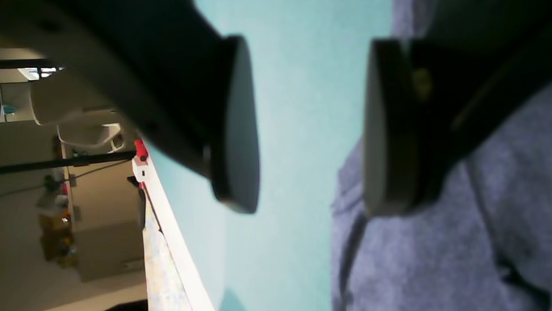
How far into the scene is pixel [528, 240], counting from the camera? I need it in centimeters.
The depth of pixel [528, 240] is 14 cm.
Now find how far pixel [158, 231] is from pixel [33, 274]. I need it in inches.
Pixel [33, 274] and pixel [158, 231] are 124 in apart.
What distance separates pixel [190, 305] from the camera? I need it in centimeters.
The camera is separated from pixel [190, 305] by 72 cm.
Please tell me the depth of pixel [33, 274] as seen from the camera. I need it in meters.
The distance from the camera to pixel [33, 274] is 3.54 m.
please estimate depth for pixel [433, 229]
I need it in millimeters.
The camera is separated from pixel [433, 229] by 176 mm.
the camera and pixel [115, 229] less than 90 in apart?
No.
